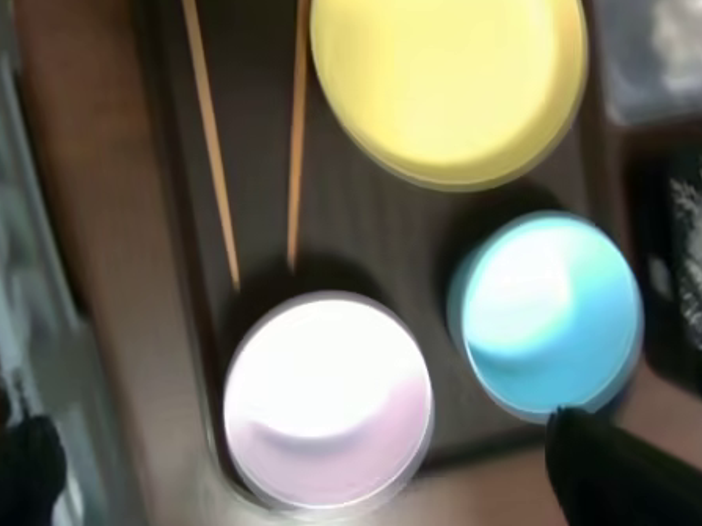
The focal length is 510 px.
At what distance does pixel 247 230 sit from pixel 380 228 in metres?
0.087

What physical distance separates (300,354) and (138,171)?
0.493 feet

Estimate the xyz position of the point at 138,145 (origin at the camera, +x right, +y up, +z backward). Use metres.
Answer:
(-0.129, 0.072, -0.297)

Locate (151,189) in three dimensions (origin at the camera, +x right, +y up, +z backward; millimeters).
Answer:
(-122, 45, -300)

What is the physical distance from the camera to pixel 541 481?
0.386 m

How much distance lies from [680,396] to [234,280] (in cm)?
35.0

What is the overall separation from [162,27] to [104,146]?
0.080 meters

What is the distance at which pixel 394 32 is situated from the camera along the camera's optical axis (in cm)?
33.2

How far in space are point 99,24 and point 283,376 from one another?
0.241 m

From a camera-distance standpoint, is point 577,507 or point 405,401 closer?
point 577,507

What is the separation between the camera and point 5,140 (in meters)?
0.231

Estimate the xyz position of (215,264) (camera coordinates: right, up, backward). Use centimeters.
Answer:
(-8.5, -0.1, -31.2)

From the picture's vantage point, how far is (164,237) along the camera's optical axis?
0.304 m

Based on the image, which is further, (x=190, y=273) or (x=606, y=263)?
(x=606, y=263)

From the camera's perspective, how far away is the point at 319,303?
0.929 feet

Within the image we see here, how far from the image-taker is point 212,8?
0.302m

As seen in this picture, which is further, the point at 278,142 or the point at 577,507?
the point at 278,142

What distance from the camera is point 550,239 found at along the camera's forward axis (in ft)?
1.120

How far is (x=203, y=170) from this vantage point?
1.005 ft

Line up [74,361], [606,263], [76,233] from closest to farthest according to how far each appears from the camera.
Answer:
[74,361] < [76,233] < [606,263]

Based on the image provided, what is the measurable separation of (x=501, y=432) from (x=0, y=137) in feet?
1.176

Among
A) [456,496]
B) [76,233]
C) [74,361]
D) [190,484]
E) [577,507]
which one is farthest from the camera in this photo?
[456,496]

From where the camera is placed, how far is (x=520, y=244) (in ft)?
1.141
